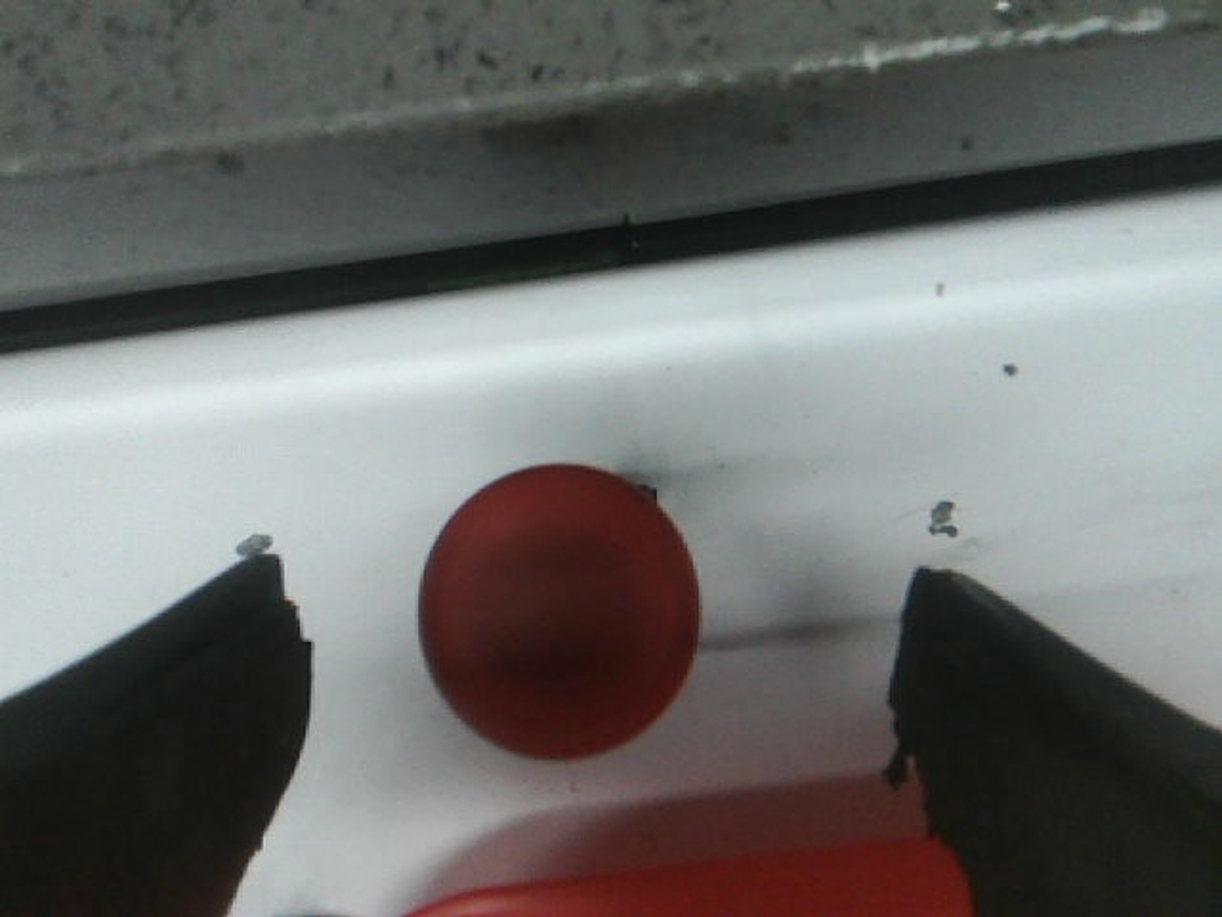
(1) Looking at the red cap, how wide is it?
a. 118 millimeters b. 39 millimeters c. 67 millimeters d. 205 millimeters
Solution: b
(2) How much distance separates the camera from the red cap?
a. 13 millimeters b. 127 millimeters c. 28 millimeters d. 60 millimeters
Solution: b
